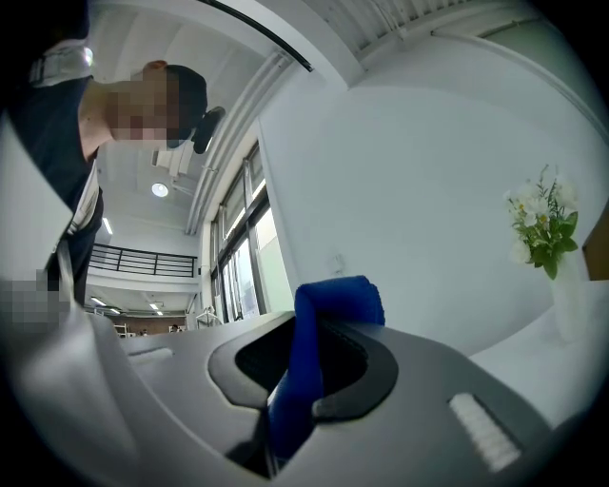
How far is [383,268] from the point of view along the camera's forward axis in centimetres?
57.1

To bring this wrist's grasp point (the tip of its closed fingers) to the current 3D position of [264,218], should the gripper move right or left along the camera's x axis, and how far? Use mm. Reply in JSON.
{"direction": "left", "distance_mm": 589}

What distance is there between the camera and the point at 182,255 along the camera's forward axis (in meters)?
4.085

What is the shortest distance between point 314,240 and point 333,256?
0.165 meters

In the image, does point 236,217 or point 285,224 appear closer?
point 285,224

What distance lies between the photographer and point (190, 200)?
4.114 m

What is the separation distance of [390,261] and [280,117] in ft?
6.594

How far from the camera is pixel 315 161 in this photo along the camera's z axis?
926mm

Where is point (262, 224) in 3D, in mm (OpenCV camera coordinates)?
(-628, -235, 1964)

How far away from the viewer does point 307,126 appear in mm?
1048

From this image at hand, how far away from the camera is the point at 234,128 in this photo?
242.7 centimetres

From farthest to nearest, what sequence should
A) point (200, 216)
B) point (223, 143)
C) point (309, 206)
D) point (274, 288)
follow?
1. point (200, 216)
2. point (223, 143)
3. point (274, 288)
4. point (309, 206)

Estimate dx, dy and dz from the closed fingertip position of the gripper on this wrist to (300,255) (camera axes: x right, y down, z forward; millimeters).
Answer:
(-35, 35, 807)

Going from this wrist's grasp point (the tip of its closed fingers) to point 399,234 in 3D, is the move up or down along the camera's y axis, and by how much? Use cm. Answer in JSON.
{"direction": "up", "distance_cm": 8.3}

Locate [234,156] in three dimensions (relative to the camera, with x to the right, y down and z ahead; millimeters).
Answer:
(-1649, -1946, 2806)

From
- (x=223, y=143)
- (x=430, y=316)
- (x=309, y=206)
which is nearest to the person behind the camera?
(x=430, y=316)

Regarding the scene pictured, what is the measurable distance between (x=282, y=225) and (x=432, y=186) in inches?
36.57

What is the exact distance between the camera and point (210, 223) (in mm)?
4290

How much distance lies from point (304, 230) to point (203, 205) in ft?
14.973

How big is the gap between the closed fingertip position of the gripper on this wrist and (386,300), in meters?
0.586

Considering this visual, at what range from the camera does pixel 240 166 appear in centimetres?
308.8

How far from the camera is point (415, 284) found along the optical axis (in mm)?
472

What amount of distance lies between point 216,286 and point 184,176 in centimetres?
344.4

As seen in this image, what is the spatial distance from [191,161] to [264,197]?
3.437 metres

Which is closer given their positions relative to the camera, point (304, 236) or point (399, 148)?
point (399, 148)

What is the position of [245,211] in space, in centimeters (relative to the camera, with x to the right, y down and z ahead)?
(-95.5, -47.1, 213.5)

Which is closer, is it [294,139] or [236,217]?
[294,139]
